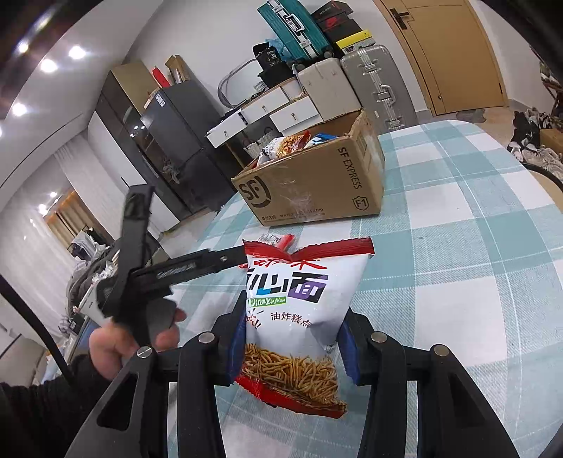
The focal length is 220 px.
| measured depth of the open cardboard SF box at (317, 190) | 28.0 centimetres |
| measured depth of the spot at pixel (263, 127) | 183.0 centimetres |
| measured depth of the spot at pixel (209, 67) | 167.7 centimetres |
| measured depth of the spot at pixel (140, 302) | 16.0 centimetres |
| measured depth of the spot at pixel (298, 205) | 31.4 centimetres |
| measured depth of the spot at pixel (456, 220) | 19.1 centimetres |
